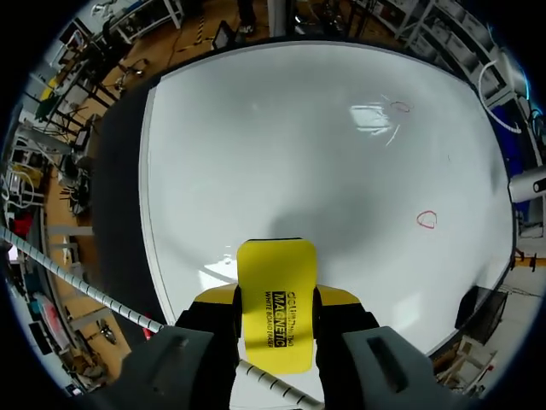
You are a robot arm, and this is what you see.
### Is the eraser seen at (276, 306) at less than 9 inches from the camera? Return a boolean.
true

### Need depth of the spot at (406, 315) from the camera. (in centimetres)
16.2 centimetres

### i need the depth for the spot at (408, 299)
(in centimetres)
16.4 centimetres

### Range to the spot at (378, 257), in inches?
6.7 inches

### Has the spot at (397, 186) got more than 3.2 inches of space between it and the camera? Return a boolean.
true

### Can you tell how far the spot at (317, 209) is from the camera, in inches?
7.0 inches

